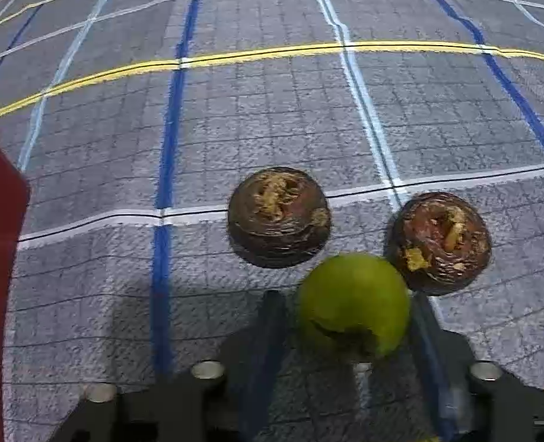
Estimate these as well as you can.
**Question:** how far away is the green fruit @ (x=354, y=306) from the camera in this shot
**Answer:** About 100 millimetres.

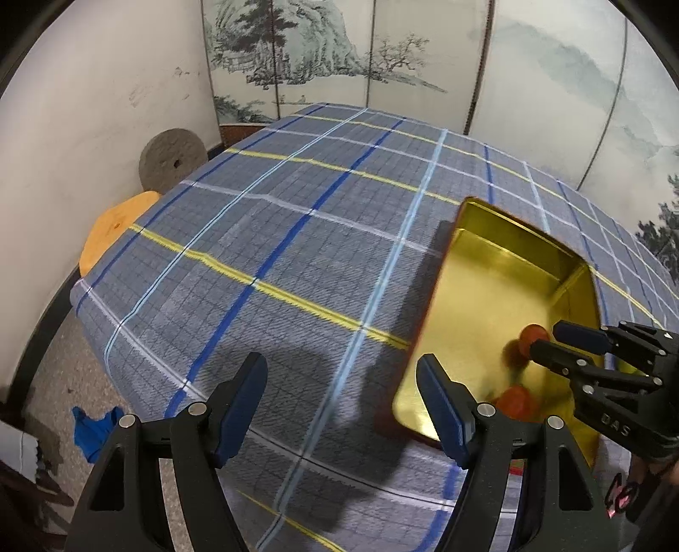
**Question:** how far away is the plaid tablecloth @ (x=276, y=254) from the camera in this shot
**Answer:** About 246 millimetres.

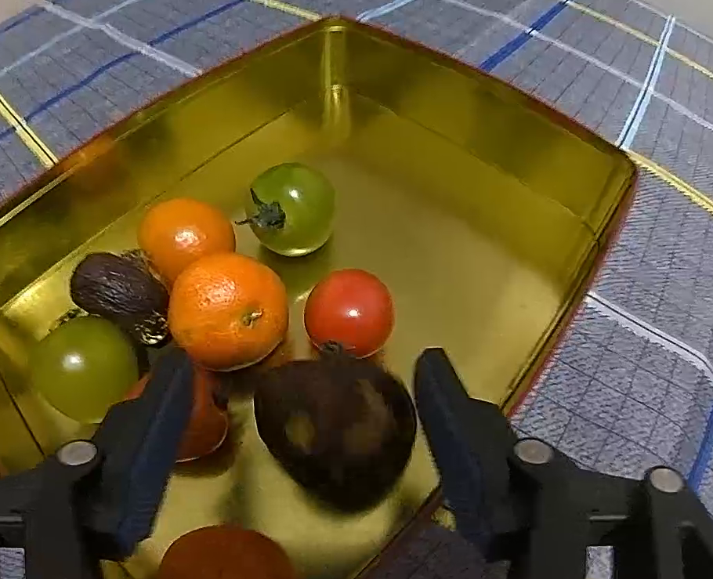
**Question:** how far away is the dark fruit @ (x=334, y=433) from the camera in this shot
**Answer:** About 128 millimetres.

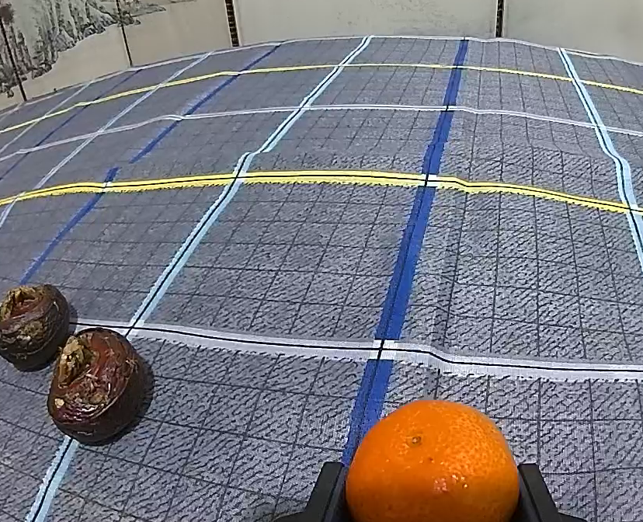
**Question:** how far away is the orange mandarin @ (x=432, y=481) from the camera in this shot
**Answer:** About 85 millimetres.

